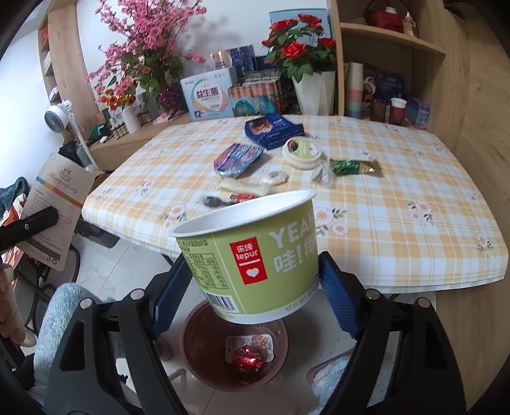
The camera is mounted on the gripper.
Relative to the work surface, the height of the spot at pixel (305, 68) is 18.1 cm.
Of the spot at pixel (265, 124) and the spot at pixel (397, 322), the spot at pixel (265, 124) is lower.
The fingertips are 12.1 cm off the work surface.
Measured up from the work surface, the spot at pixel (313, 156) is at 2.6 cm.
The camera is 23.6 cm above the work surface.
